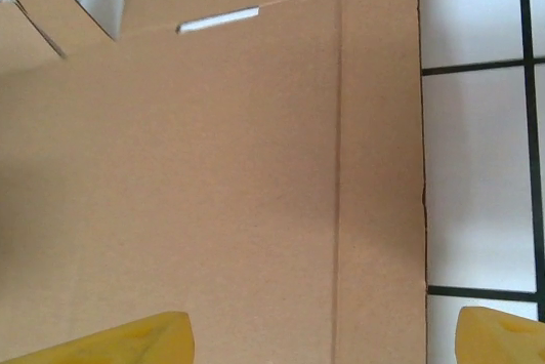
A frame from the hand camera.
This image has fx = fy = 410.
How far is the cardboard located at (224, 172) laterally from where the fingertips are? No need to be exact.
2 inches left to line up with the cardboard.

If we only count the gripper's forward direction, how far is the cardboard from the fingertips? No need to be exact.
Looks like 5 inches.

